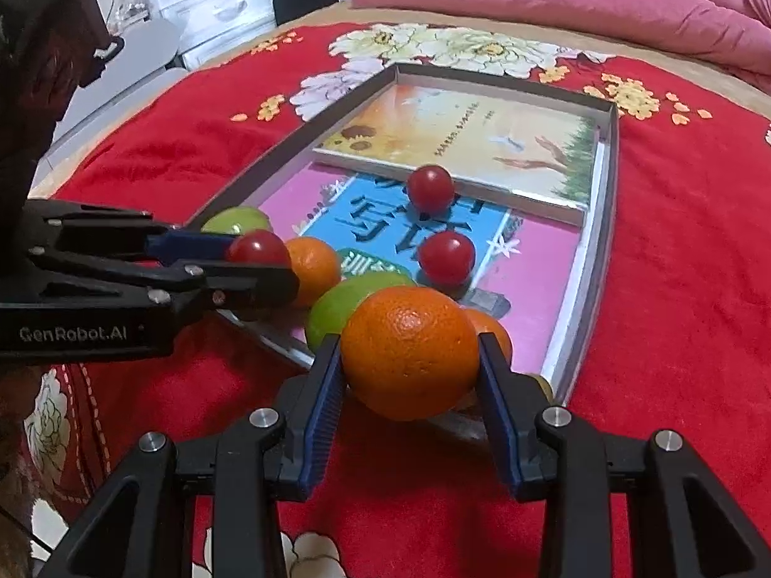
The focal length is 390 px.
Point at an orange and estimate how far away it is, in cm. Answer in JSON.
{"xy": [407, 344], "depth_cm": 10.1}
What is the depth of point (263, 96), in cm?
38.6
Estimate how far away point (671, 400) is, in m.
0.140
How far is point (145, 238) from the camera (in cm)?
14.7
